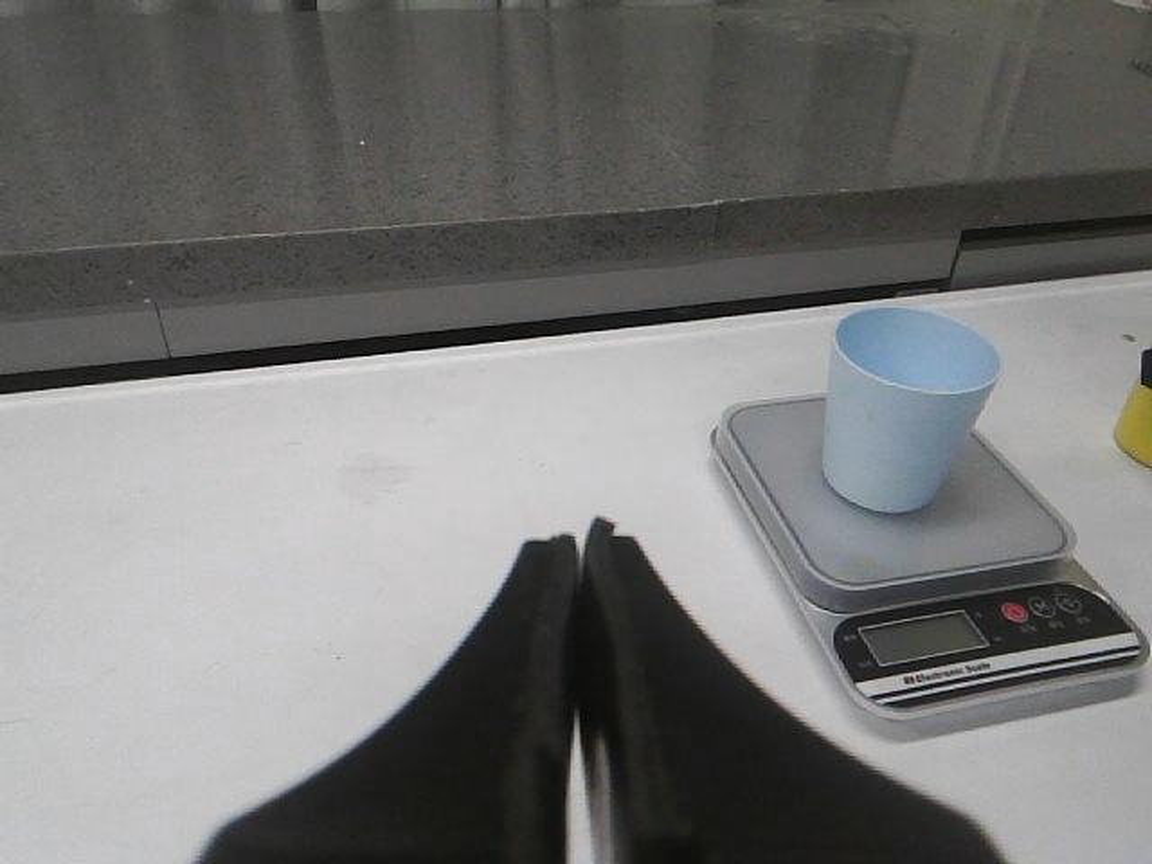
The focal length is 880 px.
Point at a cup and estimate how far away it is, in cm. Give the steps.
Pixel: (918, 360)
Edge pixels: (844, 498), (937, 313)
Apparent span = √((937 - 844)² + (498 - 313)²) = 207 px
Real span ≈ 10.2 cm
Depth = focal length × real span / apparent span = 880 × 10.2 / 207 = 43.4 cm
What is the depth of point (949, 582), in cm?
41.4
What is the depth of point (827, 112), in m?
0.780
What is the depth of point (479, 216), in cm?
57.9
